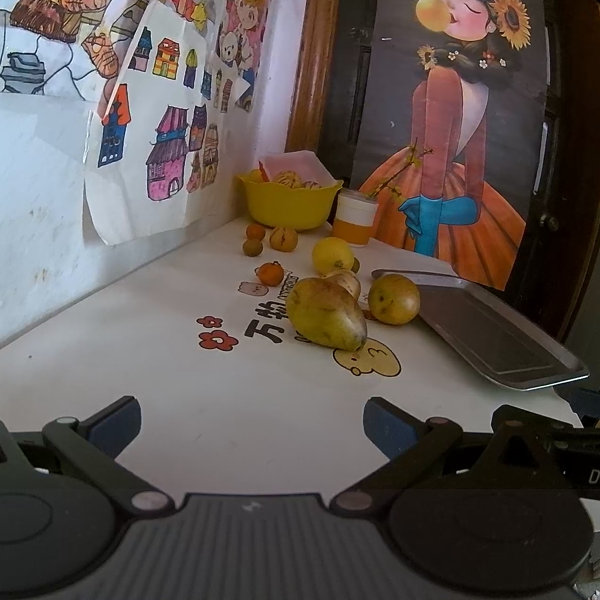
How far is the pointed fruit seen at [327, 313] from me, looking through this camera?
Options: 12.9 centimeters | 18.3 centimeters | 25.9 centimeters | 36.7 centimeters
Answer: 25.9 centimeters
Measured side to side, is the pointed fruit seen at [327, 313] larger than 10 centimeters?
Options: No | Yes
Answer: No
